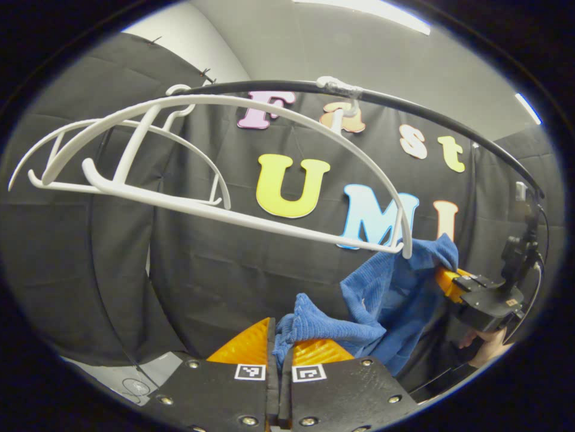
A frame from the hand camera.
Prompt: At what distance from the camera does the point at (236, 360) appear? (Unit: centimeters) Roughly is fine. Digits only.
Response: 6

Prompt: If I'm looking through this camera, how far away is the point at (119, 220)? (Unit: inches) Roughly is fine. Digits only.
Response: 24

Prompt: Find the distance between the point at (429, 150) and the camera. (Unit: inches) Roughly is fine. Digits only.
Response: 30

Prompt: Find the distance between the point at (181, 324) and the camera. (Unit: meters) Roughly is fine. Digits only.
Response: 0.79

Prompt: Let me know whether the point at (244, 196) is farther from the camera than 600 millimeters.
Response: Yes

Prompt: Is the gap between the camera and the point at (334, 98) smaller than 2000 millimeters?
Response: Yes

